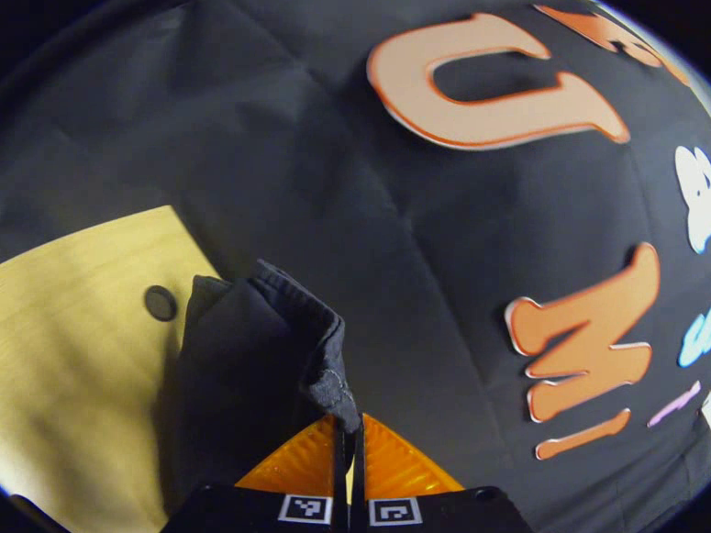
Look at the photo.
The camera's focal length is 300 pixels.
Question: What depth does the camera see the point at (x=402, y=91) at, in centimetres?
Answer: Roughly 32.9 centimetres from the viewpoint.

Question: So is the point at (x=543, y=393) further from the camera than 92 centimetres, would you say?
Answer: no

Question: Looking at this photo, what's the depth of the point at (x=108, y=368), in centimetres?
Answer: About 23.5 centimetres from the camera.

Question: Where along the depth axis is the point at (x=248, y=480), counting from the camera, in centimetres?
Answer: Close to 6.8 centimetres.

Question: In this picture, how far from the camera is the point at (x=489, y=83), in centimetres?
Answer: The depth is 29.2 centimetres.

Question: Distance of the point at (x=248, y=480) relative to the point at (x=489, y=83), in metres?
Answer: Just about 0.480 metres.

